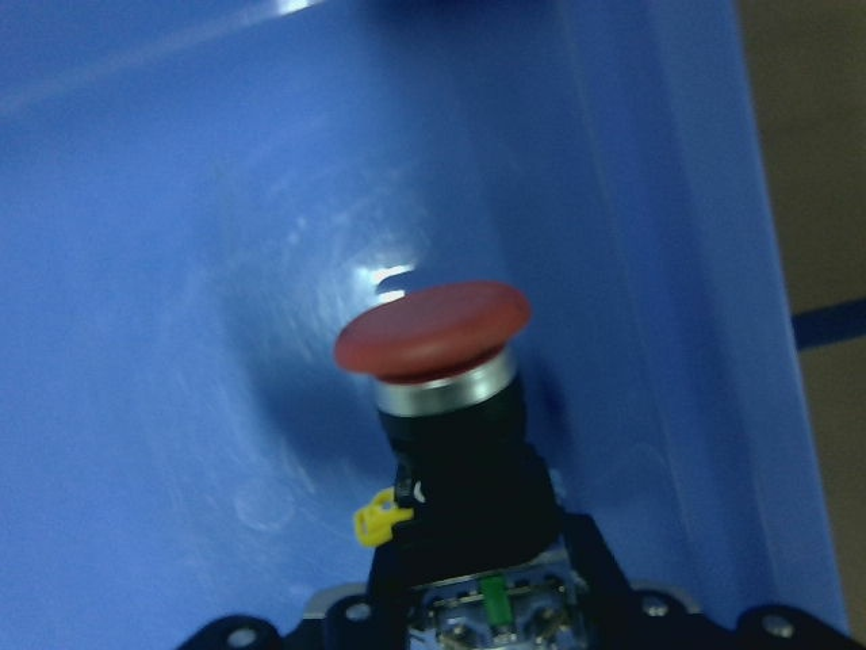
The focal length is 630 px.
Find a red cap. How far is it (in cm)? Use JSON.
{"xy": [437, 332], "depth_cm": 10.8}
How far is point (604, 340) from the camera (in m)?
0.166
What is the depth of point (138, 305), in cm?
16.6
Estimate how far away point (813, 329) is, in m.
0.166
